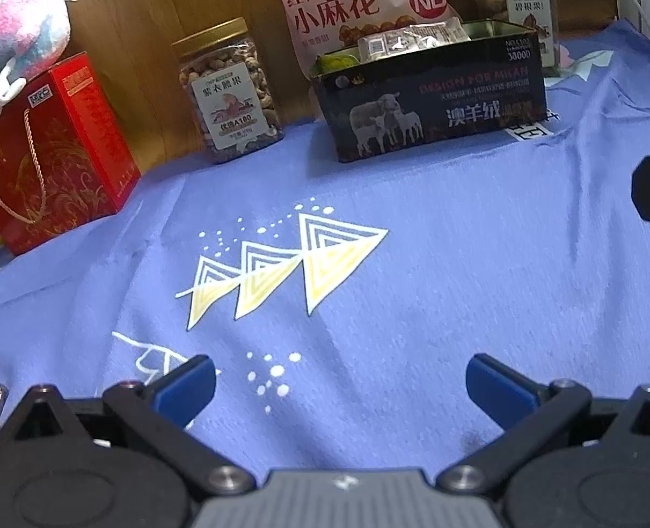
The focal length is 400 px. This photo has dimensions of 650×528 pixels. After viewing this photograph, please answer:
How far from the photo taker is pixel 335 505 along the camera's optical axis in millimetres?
52

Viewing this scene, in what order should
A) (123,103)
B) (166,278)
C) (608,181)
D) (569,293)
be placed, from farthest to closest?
(123,103)
(166,278)
(608,181)
(569,293)

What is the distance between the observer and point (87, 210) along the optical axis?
1.411 ft

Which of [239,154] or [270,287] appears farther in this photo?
[239,154]

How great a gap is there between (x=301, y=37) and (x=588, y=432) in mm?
465

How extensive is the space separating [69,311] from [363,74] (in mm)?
316

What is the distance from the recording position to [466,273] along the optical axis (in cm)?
21.2

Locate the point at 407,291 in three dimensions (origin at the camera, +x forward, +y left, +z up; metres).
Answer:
(0.216, -0.045, -0.015)

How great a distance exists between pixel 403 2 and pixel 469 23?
79 mm

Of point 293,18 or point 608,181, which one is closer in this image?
point 608,181

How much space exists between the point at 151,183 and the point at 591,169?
1.495ft

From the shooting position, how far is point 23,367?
0.250 meters

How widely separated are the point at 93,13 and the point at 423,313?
1.774ft

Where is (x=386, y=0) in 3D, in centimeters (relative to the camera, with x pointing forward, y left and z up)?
(36.5, -6.3, 28.8)

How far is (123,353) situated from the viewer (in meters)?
0.234

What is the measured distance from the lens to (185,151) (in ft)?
1.715

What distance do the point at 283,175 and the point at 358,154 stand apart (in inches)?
2.84

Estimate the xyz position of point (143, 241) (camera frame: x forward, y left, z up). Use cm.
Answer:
(33.6, 16.4, 2.1)

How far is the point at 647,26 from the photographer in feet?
1.279

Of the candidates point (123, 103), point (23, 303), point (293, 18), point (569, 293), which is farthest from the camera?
point (123, 103)

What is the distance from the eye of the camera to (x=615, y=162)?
0.237 metres

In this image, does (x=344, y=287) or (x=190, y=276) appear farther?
(x=190, y=276)

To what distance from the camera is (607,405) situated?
0.073 metres
